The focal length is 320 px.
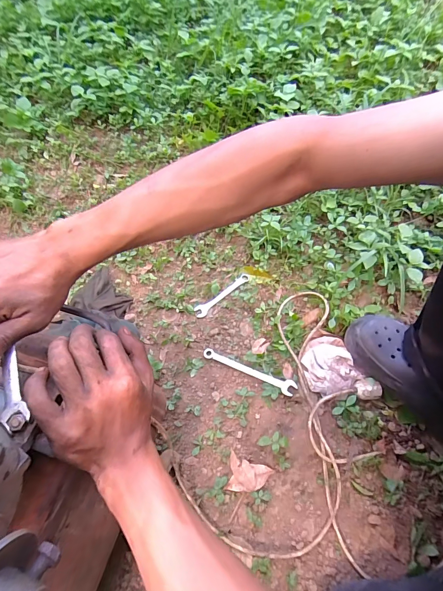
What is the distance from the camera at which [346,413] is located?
56.1 centimetres

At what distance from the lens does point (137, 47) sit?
1.010m

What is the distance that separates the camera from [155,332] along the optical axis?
2.191 feet

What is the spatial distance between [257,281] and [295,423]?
30.4cm

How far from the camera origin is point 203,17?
110.3cm

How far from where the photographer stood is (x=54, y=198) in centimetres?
83.7

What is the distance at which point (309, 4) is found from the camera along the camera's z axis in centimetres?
105.1

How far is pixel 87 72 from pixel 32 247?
88.3cm

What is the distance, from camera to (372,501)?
1.693ft

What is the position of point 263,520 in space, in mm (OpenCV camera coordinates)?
(67, 361, 506)

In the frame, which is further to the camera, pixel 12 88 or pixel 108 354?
pixel 12 88

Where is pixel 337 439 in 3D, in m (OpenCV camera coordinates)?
(0.206, 0.255, 0.559)

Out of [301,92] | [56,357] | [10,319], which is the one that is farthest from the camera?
[301,92]

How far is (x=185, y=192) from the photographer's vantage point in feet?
0.931

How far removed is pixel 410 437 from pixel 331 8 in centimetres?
128.3

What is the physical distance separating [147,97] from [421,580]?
3.922ft

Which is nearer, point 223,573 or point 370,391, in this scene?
point 223,573

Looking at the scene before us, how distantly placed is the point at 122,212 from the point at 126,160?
0.653 metres

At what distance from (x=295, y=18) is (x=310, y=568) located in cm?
136.2

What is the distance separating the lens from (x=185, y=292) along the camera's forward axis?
0.698 m

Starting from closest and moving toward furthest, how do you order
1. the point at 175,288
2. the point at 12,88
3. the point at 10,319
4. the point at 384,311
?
the point at 10,319 < the point at 384,311 < the point at 175,288 < the point at 12,88

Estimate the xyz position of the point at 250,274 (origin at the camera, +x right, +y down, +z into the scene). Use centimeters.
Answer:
(6.4, -4.7, 70.9)

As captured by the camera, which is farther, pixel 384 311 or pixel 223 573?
pixel 384 311
